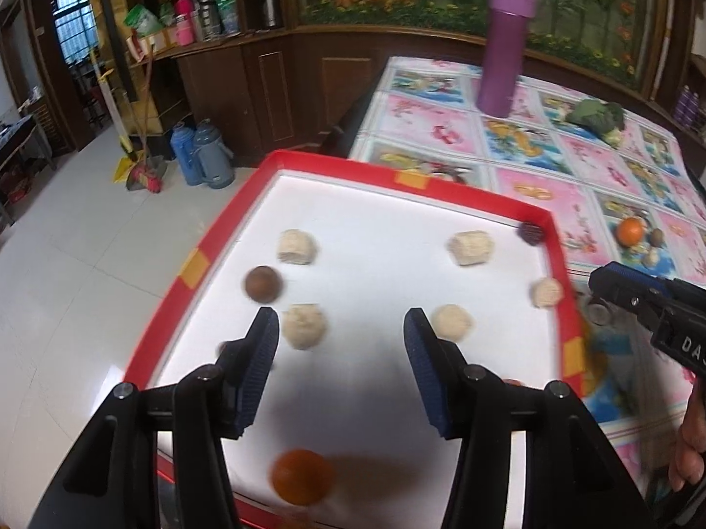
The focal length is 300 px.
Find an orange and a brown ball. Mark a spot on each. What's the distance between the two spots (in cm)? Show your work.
Orange: at (301, 475), depth ≈ 10.6 cm
Brown ball: at (262, 283), depth ≈ 18.2 cm
Offset across the image ≈ 8.7 cm
Depth offset = 18.2 - 10.6 = 7.6 cm
Straight-line distance = sqrt(offset across the image^2 + depth offset^2) = sqrt(8.7^2 + 7.6^2) = 11.6 cm
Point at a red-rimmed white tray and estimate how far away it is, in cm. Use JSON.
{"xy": [486, 199], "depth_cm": 23.9}
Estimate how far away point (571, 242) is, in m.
0.235
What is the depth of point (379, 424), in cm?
14.3
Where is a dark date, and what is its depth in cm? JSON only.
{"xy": [530, 232], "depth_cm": 22.7}
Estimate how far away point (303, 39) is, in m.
1.175
